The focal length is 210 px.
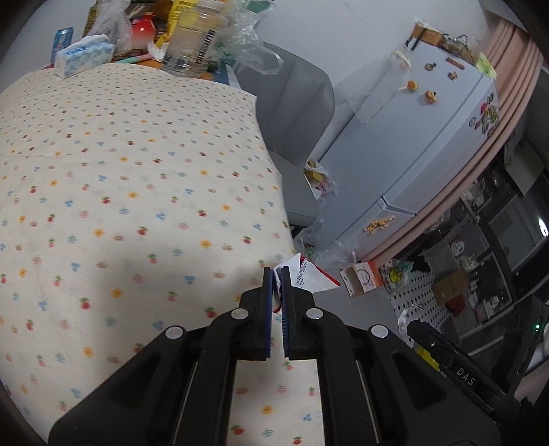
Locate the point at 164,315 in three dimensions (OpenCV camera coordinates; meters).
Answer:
(-0.071, 0.062, 0.113)

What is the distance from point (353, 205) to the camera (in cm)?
105.2

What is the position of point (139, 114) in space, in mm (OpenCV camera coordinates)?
(-186, -146, 221)

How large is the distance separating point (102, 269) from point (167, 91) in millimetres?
333

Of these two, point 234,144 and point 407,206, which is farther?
point 407,206

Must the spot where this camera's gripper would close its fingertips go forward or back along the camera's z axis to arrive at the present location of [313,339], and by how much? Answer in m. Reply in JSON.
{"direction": "back", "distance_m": 0.066}

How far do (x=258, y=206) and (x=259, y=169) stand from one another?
67mm

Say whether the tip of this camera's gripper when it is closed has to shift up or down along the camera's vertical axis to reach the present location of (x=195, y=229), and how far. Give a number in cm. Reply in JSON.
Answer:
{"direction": "up", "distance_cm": 2.7}

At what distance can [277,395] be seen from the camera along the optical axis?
0.110m

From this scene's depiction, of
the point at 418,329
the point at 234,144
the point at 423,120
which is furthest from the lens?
the point at 423,120

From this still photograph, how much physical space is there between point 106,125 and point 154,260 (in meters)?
0.196

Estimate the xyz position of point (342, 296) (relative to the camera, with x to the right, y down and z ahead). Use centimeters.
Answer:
(42.2, 47.2, 120.4)

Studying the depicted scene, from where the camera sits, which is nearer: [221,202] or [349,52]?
[221,202]

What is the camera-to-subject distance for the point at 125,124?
0.196 m

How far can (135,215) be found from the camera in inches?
5.65

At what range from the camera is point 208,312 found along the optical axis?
0.130m

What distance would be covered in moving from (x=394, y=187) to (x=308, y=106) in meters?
0.536

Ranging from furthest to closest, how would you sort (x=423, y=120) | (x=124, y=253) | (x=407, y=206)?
(x=407, y=206) → (x=423, y=120) → (x=124, y=253)

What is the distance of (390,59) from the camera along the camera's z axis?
749 millimetres

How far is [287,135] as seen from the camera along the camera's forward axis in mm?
920

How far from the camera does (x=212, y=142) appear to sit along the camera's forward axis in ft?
0.838

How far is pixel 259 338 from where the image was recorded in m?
0.065

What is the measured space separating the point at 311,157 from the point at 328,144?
137mm

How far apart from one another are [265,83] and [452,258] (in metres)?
2.884

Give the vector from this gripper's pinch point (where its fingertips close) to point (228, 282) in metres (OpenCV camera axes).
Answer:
(-0.035, 0.012, 0.021)

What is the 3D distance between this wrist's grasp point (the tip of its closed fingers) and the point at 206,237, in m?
0.070

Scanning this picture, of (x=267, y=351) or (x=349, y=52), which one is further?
(x=349, y=52)
